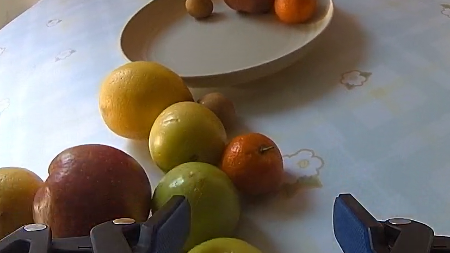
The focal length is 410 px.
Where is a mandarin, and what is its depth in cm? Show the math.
Pixel: (253, 164)
Edge pixels: (233, 138), (276, 191)
Apparent size = sqrt((276 - 233)**2 + (191 - 138)**2) = 68 px
Physical size ~ 3.8 cm
Distance from the camera = focal length * physical size / apparent size = 410 * 3.8 / 68 = 22.9 cm
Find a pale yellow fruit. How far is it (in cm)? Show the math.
Pixel: (187, 135)
Edge pixels: (148, 140), (225, 130)
Apparent size = sqrt((225 - 148)**2 + (140 - 130)**2) = 78 px
Physical size ~ 4.6 cm
Distance from the camera = focal length * physical size / apparent size = 410 * 4.6 / 78 = 24.2 cm
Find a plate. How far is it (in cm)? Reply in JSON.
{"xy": [149, 37], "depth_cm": 38.4}
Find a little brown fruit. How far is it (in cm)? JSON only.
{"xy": [199, 6], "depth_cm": 39.7}
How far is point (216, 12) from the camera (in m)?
0.410
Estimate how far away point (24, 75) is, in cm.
38.8
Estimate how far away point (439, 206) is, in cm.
20.4
